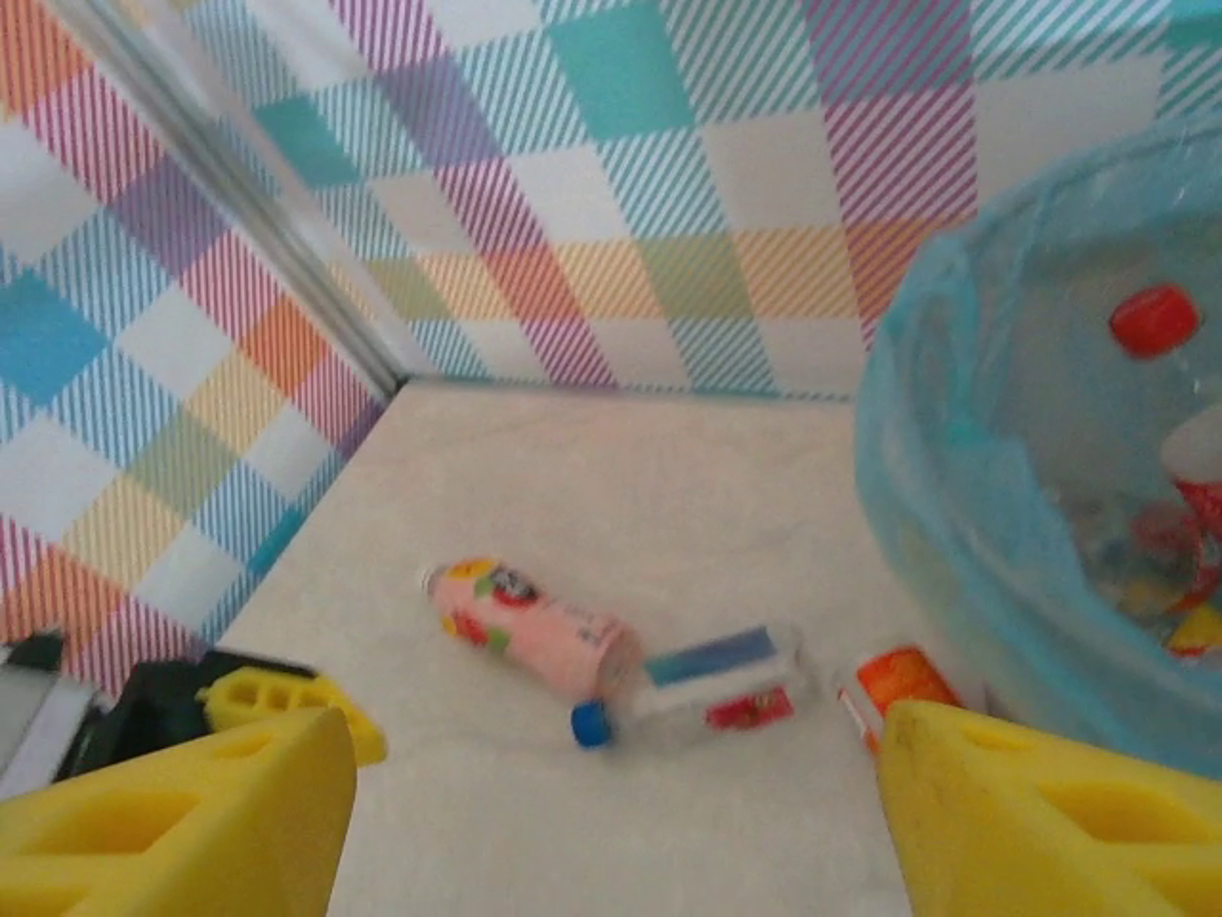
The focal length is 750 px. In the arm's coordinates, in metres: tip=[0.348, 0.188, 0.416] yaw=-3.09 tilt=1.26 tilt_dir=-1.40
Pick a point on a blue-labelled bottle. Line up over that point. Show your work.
Blue-labelled bottle: pixel (707, 690)
Where the gripper would land: below the picture
Offset right in the picture ≈ -0.062 m
Offset up in the picture ≈ 0.188 m
Picture right, in the arm's axes = (cos(yaw), sin(yaw)) = (cos(-3.09), sin(-3.09)) = (-0.999, -0.052)
Picture up, in the arm's axes = (-sin(yaw), cos(yaw)) = (0.052, -0.999)
Move = offset right · picture right + offset up · picture up = -0.062 · (-0.999, -0.052) + 0.188 · (0.052, -0.999) = (0.072, -0.185) m
Target = tip + move = (0.348, 0.188) + (0.072, -0.185) = (0.420, 0.003) m
Length of the move = √(0.072² + (-0.185)²) = 0.199 m
Lined up before moving (within 0.02 m)? 0.199 ≥ 0.02, so no
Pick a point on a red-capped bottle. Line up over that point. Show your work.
Red-capped bottle: pixel (1156, 321)
Where the gripper would land: below the picture
Offset right in the picture ≈ 0.190 m
Offset up in the picture ≈ 0.231 m
Picture right, in the arm's axes = (cos(yaw), sin(yaw)) = (cos(-3.09), sin(-3.09)) = (-0.999, -0.052)
Picture up, in the arm's axes = (-sin(yaw), cos(yaw)) = (0.052, -0.999)
Move = offset right · picture right + offset up · picture up = 0.190 · (-0.999, -0.052) + 0.231 · (0.052, -0.999) = (-0.178, -0.241) m
Target = tip + move = (0.348, 0.188) + (-0.178, -0.241) = (0.170, -0.053) m
Length of the move = √((-0.178)² + (-0.241)²) = 0.300 m
Lined up before moving (within 0.02 m)? 0.300 ≥ 0.02, so no
